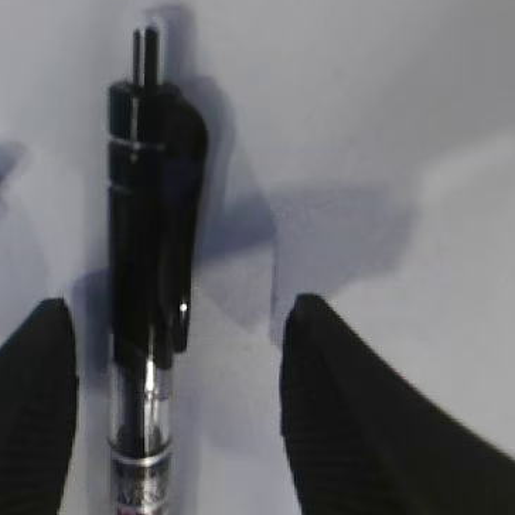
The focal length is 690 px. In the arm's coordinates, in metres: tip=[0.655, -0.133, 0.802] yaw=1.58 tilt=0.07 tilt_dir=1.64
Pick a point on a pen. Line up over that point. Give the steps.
Pen: at (159, 135)
Spot straight below the gripper: (175, 316)
Offset right in the image ~ -0.003 m
Offset up in the image ~ 0.034 m
Image right, in the arm's axes = (cos(yaw), sin(yaw)) = (cos(1.58), sin(1.58)) = (-0.009, 1.000)
Image up, in the arm's axes = (-sin(yaw), cos(yaw)) = (-1.000, -0.009)
Move = offset right * image right + offset up * image up = -0.003 * (-0.009, 1.000) + 0.034 * (-1.000, -0.009) = (-0.034, -0.003) m
New position = tip + move = (0.655, -0.133) + (-0.034, -0.003) = (0.621, -0.136) m
Length of the move = sqrt((-0.034)**2 + (-0.003)**2) = 0.034 m
Lined up to begin with (within 0.02 m)? 0.034 >= 0.02, so no
